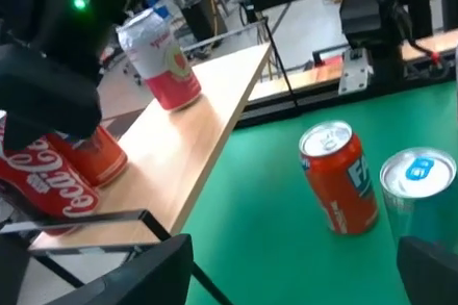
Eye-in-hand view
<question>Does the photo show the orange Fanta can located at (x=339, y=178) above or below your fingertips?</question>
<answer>The orange Fanta can located at (x=339, y=178) appears above the fingertips in the photo.</answer>
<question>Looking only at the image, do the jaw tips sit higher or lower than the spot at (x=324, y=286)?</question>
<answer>In the image, the jaw tips appear higher than the spot at (x=324, y=286).</answer>
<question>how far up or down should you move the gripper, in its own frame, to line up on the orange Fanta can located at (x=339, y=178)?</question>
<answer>For the arm to point straight at the orange Fanta can located at (x=339, y=178), its up/down shift in the end effector's frame is 48 mm down.</answer>
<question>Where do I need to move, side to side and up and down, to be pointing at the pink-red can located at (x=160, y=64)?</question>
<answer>The move is 145 mm to the left and 61 mm up.</answer>
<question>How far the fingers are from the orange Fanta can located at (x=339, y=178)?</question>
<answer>It's 236 mm.</answer>
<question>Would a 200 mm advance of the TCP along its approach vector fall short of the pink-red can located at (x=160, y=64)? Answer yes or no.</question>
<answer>yes</answer>
